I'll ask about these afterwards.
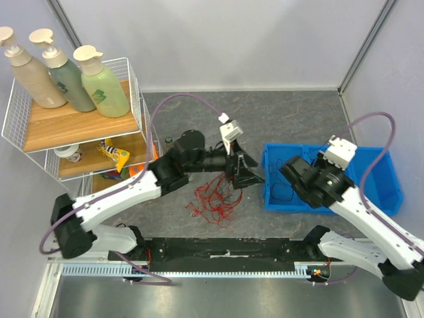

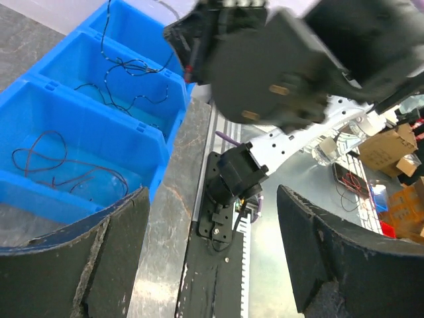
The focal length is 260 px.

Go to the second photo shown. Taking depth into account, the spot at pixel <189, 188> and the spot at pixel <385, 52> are 0.410 m apart.
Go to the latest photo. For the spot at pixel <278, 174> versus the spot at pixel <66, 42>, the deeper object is the spot at pixel <278, 174>.
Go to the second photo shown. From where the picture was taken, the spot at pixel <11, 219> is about 0.355 m away.
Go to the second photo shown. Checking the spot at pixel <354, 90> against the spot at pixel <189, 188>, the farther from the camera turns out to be the spot at pixel <189, 188>.
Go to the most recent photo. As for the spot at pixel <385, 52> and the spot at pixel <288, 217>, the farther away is the spot at pixel <385, 52>.
